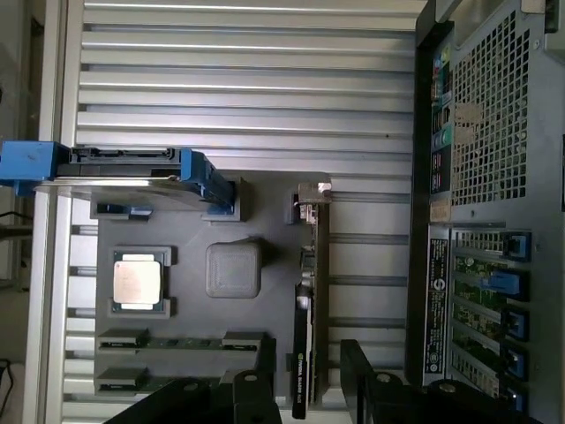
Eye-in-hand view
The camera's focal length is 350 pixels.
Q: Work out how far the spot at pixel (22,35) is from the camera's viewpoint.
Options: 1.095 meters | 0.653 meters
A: 1.095 meters
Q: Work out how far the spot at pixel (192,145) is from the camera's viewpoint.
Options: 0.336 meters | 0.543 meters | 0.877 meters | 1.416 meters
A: 0.336 meters
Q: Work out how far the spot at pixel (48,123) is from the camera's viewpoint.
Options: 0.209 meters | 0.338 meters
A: 0.338 meters
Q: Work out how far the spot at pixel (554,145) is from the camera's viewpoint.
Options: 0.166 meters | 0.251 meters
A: 0.166 meters
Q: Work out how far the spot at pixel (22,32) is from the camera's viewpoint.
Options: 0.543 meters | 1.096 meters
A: 1.096 meters
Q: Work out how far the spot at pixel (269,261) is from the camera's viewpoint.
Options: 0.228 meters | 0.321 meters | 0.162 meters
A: 0.321 meters
